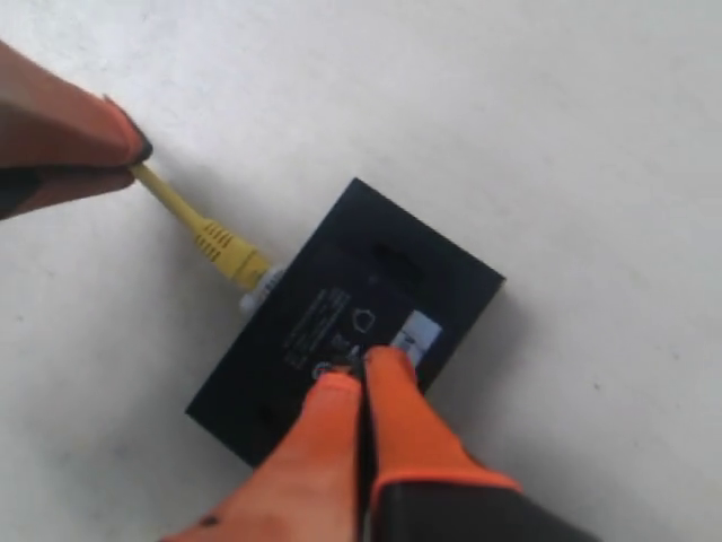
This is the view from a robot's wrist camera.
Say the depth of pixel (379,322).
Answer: Looks like 14.8 cm.
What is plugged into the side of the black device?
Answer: A yellow cable
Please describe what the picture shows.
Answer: The picture shows orange and black gripper fingers around a black electronic device with a yellow cable plugged into it, resting on a pale surface.
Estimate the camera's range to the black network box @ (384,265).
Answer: It's about 15.0 cm away.
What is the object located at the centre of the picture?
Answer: It is a black rectangular electronic device with a printed label on it.
